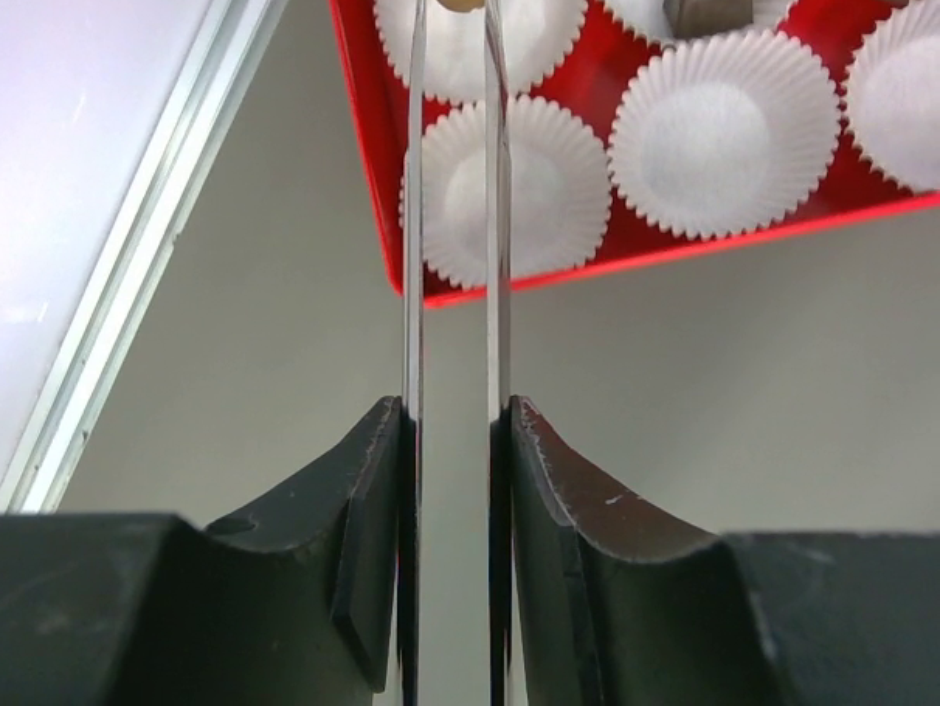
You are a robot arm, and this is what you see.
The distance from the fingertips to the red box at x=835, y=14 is 210 mm.
